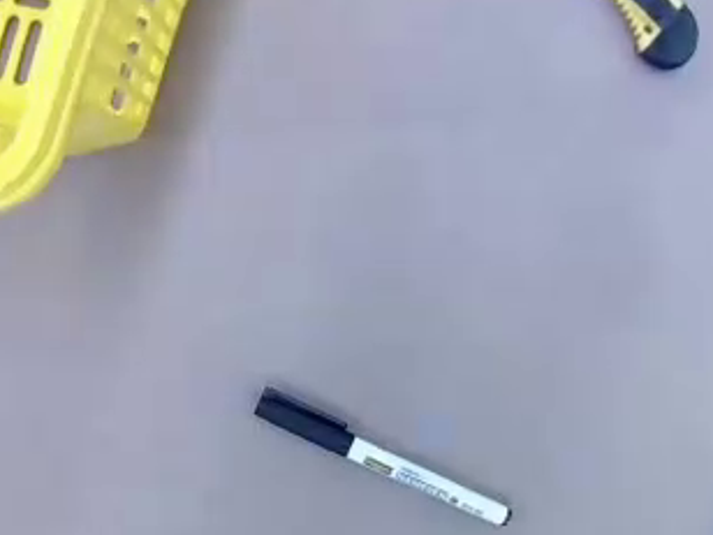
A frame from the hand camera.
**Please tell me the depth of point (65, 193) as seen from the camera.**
0.407 m

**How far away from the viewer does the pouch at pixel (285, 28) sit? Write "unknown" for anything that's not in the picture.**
unknown

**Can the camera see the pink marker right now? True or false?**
False

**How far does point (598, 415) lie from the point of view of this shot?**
0.402 m

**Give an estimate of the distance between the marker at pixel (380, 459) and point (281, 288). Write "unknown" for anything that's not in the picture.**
0.097 m

